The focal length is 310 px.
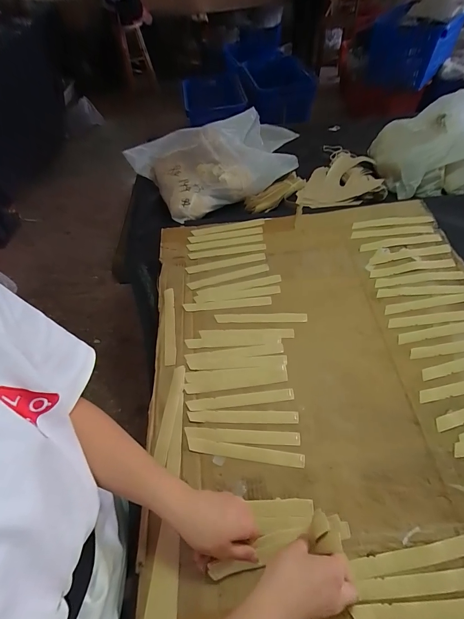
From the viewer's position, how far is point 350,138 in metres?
1.146

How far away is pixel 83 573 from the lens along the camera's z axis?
0.323 m

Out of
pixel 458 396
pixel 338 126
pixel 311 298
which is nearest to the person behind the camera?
pixel 458 396

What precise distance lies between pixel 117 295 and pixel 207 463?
1439 mm

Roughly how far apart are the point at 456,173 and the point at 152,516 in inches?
39.59

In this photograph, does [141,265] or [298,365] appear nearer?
[298,365]

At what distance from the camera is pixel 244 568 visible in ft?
1.273

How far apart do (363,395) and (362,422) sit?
4.4 centimetres

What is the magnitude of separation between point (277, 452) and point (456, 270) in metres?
0.516

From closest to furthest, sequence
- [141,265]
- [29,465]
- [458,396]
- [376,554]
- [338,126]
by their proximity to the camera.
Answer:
[29,465] → [376,554] → [458,396] → [141,265] → [338,126]

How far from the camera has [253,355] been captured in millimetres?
565

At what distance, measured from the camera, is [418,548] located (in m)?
0.395

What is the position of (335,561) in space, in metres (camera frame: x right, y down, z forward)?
(0.114, 0.277, 0.344)

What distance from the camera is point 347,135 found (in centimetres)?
113.2

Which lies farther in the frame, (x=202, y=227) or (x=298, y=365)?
(x=202, y=227)

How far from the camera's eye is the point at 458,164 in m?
0.803

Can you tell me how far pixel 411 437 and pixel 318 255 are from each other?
38.7cm

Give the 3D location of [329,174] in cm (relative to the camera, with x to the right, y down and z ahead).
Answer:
(28.3, -39.2, 90.9)

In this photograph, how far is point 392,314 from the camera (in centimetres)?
59.0

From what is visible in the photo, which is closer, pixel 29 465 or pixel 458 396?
pixel 29 465

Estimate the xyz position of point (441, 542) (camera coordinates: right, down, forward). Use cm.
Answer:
(26.5, 29.4, 39.6)

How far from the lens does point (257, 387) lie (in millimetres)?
530

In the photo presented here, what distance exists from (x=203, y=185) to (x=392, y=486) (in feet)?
2.357
